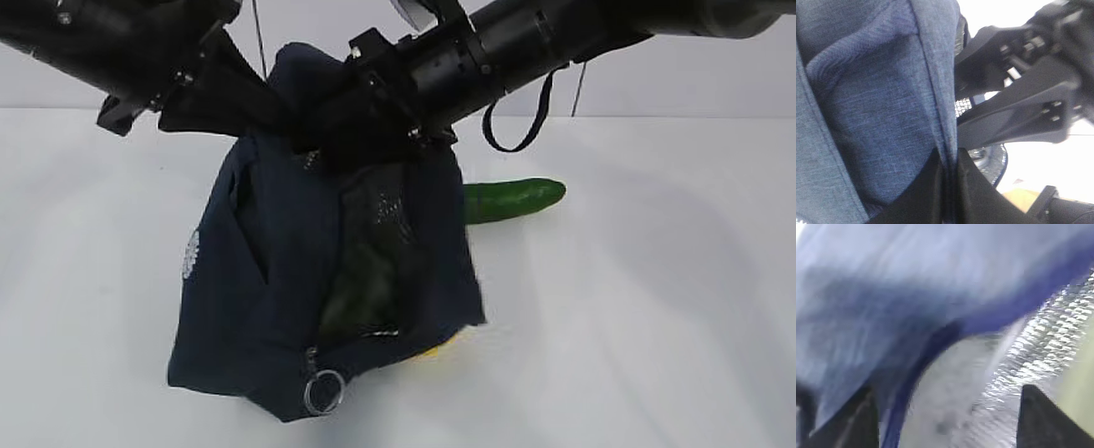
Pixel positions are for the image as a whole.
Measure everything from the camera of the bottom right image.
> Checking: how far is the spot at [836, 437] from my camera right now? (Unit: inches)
Approximately 3.5 inches
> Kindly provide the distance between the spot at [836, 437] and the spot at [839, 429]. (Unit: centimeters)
Approximately 0.3 centimeters
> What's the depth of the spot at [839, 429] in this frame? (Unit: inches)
Approximately 3.6 inches
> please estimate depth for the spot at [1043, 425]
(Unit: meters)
Approximately 0.094 meters
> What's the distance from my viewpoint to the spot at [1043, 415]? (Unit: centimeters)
Approximately 9.7 centimeters
